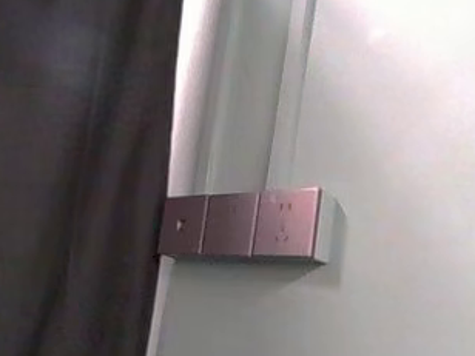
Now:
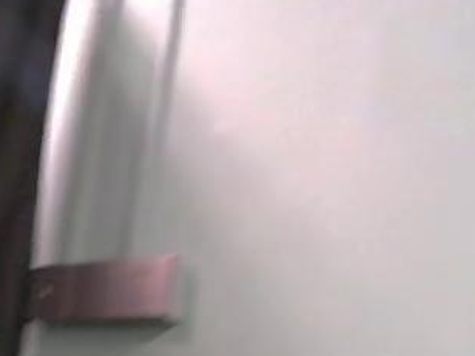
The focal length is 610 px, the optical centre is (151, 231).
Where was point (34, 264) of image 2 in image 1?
[170, 193]
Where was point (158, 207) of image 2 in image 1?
[303, 131]
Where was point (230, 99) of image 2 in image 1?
[393, 0]
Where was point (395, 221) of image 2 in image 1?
out of view
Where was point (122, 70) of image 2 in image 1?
out of view
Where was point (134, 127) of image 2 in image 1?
[276, 39]
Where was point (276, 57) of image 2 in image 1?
out of view
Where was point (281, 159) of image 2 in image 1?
[457, 72]
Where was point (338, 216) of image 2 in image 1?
out of view
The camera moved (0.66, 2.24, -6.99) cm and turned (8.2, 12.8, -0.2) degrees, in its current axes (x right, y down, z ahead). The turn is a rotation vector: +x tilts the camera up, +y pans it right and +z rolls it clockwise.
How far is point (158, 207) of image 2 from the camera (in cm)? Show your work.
Match in image 1: (303, 131)
Lens distortion: small
With the camera's turn undone = (303, 131) rotated by (-8.2, -12.8, 0.2) degrees = (163, 221)
Parallax in y = 221 - 207 = 14 px
Pixels from centre = 221 - 231 = -10 px
Depth = (focal length * move down - pixels from centre * move ahead) / parallax = (610 * 2.24 - (-10) * (-6.99)) / 14 = (1366.4 - 69.9) / 14 = 1296.5 / 14 = 92.6 cm
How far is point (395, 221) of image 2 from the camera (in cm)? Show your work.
Match in image 1: out of view, so can't triangulate
Depth ~ 71.6 cm
